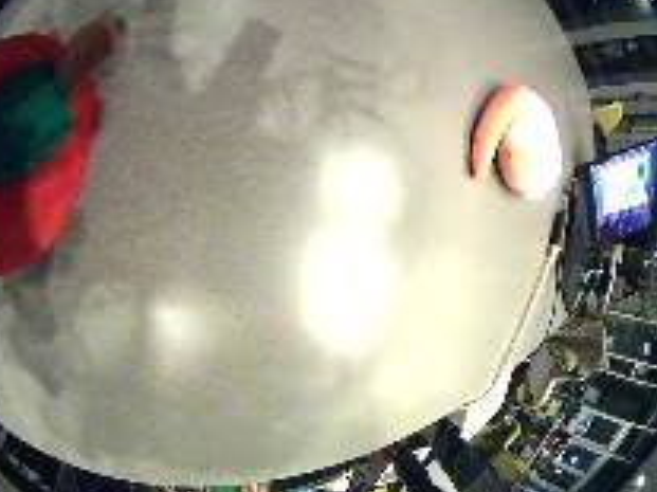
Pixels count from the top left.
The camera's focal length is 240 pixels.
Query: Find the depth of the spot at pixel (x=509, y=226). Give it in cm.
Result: 20.6cm
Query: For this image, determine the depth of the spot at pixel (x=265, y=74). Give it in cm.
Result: 9.2cm
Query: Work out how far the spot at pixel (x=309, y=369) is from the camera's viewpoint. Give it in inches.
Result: 5.0in
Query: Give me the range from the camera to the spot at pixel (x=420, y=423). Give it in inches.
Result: 7.7in
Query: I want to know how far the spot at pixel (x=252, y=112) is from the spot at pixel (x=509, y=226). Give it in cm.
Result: 25.1cm
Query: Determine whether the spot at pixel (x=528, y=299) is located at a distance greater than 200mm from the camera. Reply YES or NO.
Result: YES
